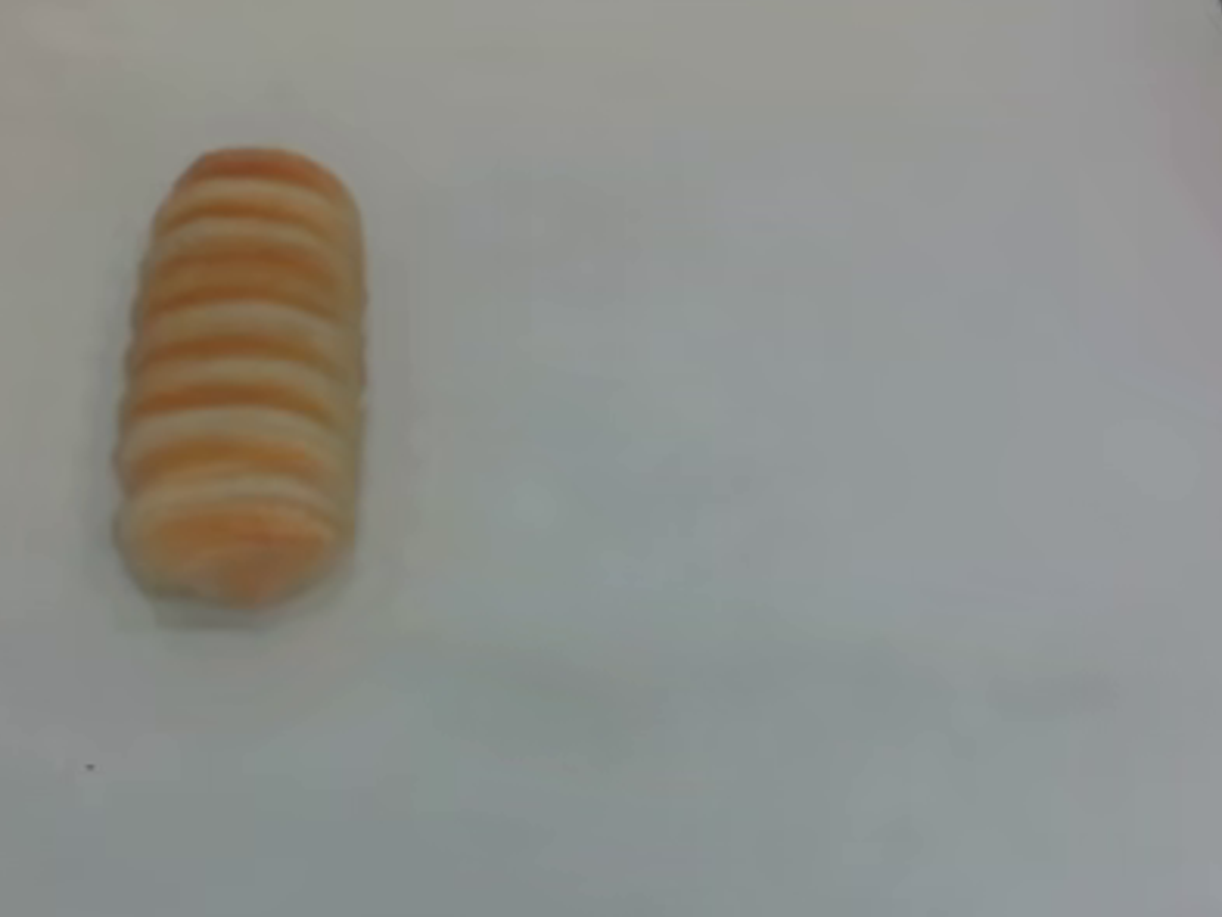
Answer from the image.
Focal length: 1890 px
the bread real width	6.3 cm.
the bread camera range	48.1 cm.
